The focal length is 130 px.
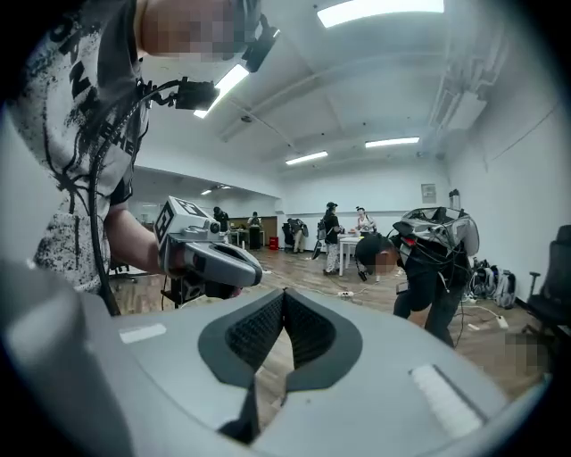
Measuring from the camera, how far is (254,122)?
2.744 metres

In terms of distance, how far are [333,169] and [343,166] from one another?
0.393 m

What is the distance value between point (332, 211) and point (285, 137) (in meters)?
2.374

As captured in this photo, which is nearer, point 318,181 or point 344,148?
point 344,148

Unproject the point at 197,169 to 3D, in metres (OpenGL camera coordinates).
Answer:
(-2.149, 1.324, -2.827)

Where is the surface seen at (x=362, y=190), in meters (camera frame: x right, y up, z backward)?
(2.491, 1.058, -3.952)

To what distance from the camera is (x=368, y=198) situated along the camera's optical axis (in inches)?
152.24

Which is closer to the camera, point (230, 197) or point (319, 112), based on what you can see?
point (319, 112)

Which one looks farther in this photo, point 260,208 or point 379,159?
point 260,208

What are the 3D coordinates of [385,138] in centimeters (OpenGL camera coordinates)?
(248.9, 209.9, -256.1)

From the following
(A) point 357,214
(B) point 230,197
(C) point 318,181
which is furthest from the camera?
(B) point 230,197

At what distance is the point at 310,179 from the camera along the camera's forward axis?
16.532ft

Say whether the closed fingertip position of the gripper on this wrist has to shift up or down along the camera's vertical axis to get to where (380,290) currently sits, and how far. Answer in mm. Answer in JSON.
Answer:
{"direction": "down", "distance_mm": 1108}

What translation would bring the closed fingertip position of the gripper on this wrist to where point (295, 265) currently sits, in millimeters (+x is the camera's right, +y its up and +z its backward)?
(304, -1182, -3719)

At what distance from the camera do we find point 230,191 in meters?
5.895

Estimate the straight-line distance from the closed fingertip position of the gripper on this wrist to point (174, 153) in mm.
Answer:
3691

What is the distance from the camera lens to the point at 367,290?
1989mm

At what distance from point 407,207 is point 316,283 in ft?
11.392

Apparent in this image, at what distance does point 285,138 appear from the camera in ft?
10.951

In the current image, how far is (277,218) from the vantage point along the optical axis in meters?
5.889

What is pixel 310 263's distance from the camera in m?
4.023

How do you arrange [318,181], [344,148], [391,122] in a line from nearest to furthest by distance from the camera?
[391,122]
[344,148]
[318,181]

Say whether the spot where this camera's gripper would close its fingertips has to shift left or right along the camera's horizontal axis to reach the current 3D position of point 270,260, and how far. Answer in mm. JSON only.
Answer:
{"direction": "left", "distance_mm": 493}

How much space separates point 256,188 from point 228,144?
5.512 ft

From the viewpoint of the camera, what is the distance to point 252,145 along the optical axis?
3.630 metres

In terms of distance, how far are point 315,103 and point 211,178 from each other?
301.0 cm

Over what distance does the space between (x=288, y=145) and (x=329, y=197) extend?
224.0cm
